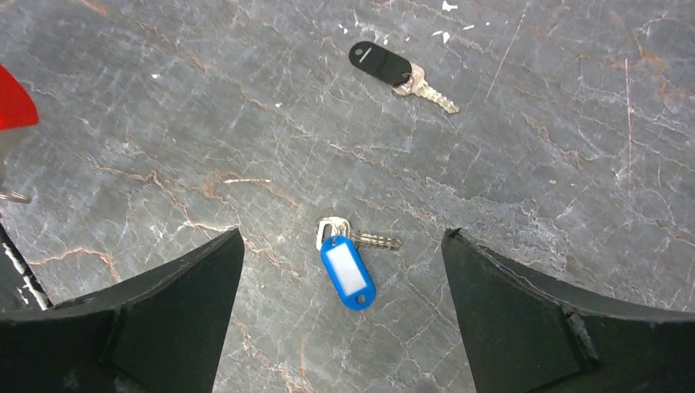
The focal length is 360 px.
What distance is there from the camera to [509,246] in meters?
0.21

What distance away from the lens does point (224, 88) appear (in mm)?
264

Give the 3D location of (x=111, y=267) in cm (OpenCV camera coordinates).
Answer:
(-16.4, 4.9, 24.6)

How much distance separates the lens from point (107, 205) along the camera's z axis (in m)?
0.26

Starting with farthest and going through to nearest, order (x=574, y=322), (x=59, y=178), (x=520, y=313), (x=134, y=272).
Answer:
(x=59, y=178)
(x=134, y=272)
(x=520, y=313)
(x=574, y=322)

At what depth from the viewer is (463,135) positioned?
23.3 centimetres

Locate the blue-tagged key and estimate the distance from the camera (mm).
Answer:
(347, 274), 218 mm

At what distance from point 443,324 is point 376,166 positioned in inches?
4.21

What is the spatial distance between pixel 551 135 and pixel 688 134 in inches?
3.08

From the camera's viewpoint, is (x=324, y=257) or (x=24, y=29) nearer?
(x=324, y=257)

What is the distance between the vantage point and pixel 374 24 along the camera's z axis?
10.17 inches

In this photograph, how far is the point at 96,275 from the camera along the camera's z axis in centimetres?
24.6

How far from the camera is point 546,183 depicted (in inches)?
8.66

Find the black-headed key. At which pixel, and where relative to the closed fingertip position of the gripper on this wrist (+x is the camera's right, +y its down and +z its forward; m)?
[379,61], offset (0.025, -0.112, 0.098)

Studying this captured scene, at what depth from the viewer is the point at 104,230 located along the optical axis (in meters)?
0.25

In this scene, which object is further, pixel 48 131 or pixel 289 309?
pixel 48 131

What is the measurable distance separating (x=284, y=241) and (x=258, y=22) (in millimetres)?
170

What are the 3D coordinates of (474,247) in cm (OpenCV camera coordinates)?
(4.3, 1.7, 11.8)

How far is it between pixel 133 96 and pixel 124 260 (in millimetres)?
126
